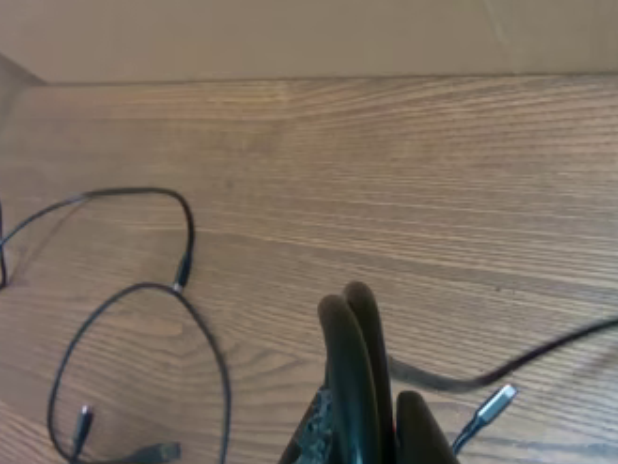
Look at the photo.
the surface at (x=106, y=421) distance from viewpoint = 22.8 inches
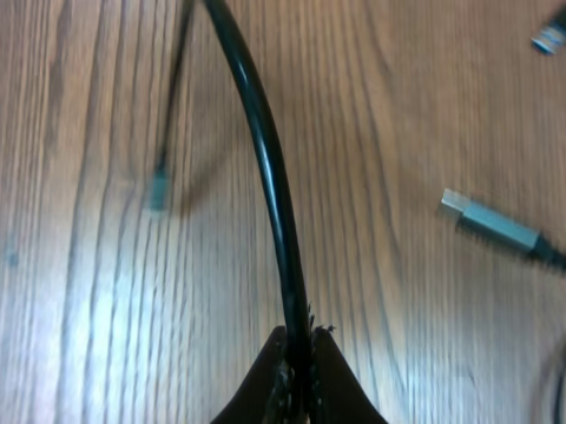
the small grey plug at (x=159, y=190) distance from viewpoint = 9.4 inches
